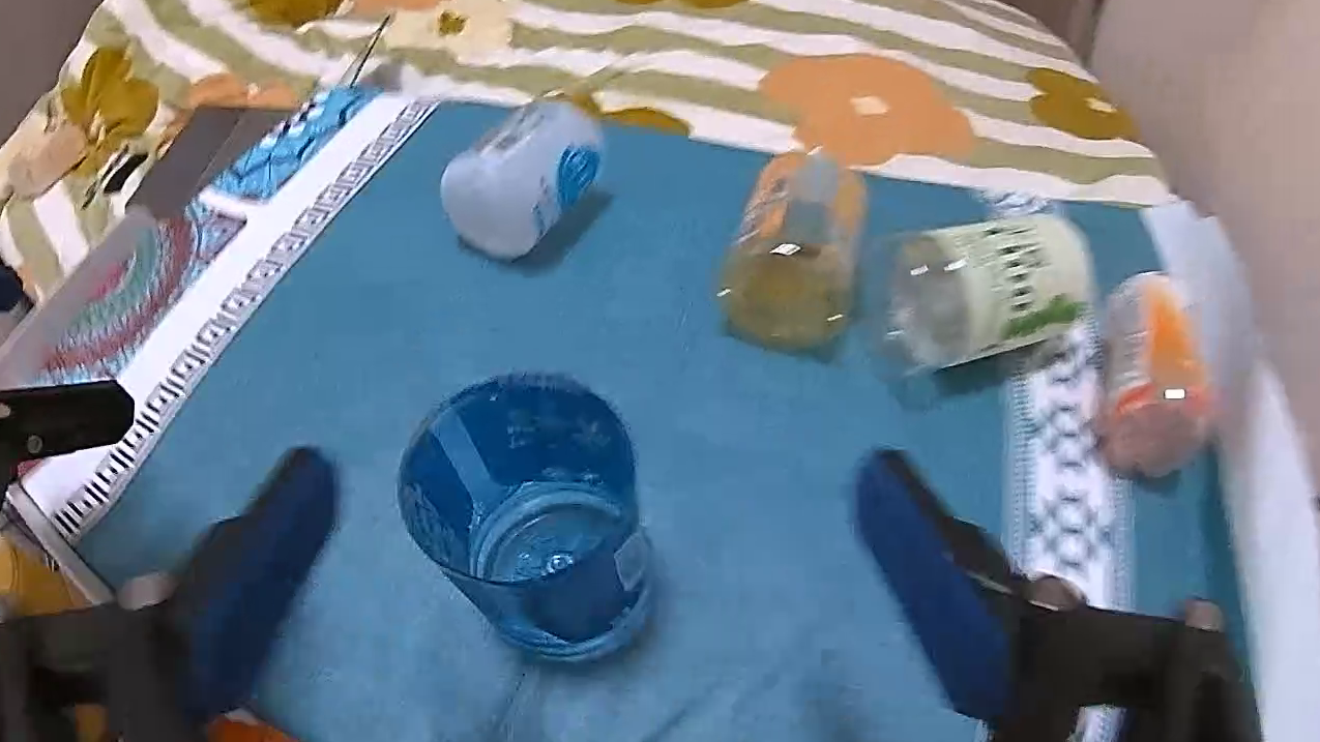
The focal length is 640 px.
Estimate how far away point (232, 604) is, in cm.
6.7
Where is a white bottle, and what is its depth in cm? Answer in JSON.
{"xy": [511, 186], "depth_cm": 30.4}
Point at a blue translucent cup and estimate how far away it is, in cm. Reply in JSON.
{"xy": [517, 476], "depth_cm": 19.6}
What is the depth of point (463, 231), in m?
0.335
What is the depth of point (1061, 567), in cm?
19.1
